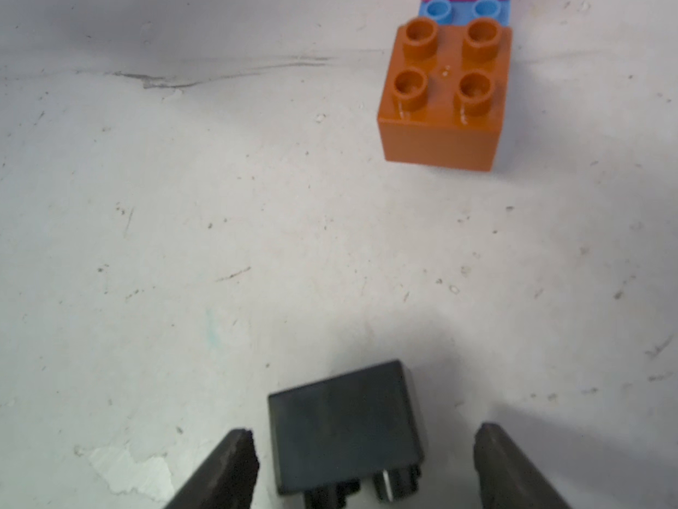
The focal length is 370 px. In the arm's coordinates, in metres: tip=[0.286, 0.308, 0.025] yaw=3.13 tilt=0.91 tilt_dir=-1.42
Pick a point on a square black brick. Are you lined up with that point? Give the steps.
Square black brick: at (345, 428)
Going straight down, the gripper lands at: (362, 447)
Error right in the picture: about 0.000 m
Error up in the picture: about 0.004 m
Picture right, in the arm's axes = (cos(yaw), sin(yaw)) = (cos(3.13), sin(3.13)) = (-1.000, 0.012)
Picture up, in the arm's axes = (-sin(yaw), cos(yaw)) = (-0.012, -1.000)
Move = error right * picture right + error up * picture up = 0.000 * (-1.000, 0.012) + 0.004 * (-0.012, -1.000) = (0.000, -0.004) m
Goal = tip + move = (0.286, 0.308) + (0.000, -0.004) = (0.286, 0.304) m
Length of the move = sqrt(0.000^2 + (-0.004)^2) = 0.004 m
Lined up (within 0.02 m)? 0.004 < 0.02, so yes
